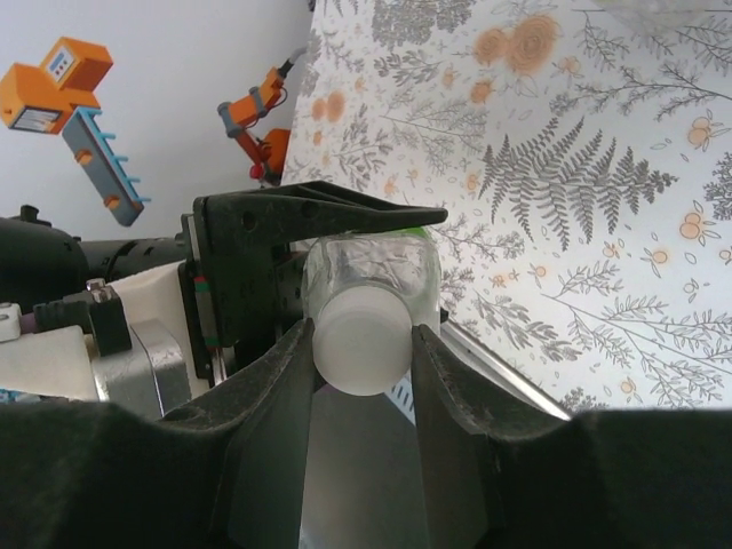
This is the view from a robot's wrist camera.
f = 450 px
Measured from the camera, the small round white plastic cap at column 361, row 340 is 13.9 centimeters away.
